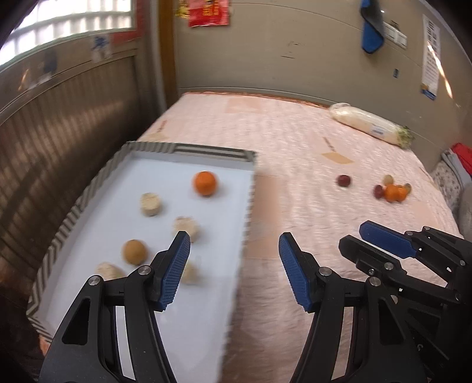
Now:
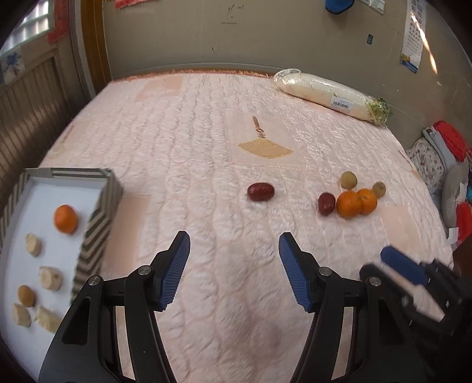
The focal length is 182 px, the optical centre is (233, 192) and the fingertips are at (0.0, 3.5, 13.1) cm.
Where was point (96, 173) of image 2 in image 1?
[238, 154]
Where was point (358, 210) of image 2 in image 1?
[396, 198]
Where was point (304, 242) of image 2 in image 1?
[371, 211]
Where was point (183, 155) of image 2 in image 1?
[289, 155]
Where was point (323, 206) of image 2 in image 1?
[377, 192]
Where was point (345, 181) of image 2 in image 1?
[386, 181]
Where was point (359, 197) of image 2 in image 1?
[397, 188]
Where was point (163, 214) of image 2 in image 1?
[290, 188]
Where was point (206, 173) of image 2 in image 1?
[309, 167]
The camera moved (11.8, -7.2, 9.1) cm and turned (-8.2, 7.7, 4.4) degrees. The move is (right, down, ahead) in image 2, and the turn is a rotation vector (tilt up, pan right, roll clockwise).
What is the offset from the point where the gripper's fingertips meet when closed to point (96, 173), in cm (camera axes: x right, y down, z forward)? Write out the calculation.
Match in image 1: (238, 154)
Lens distortion: too large to triangulate
Depth by eye ≈ 15.9 cm
Right of the camera ≈ -15.1 cm
Down from the camera ≈ -2.1 cm
Offset = (right, down, depth) - fingertips = (-15.1, -2.1, 15.9) - (0.0, 3.5, 13.1) = (-15.1, -5.6, 2.8) cm
Between the fingers? no
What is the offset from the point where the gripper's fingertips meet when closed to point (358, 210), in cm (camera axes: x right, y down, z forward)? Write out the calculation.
Match in image 1: (396, 198)
Lens distortion: too large to triangulate
Depth by eye ≈ 17.3 cm
Right of the camera ≈ 14.4 cm
Down from the camera ≈ 2.1 cm
Offset = (right, down, depth) - fingertips = (14.4, 2.1, 17.3) - (0.0, 3.5, 13.1) = (14.4, -1.4, 4.2) cm
Between the fingers? no
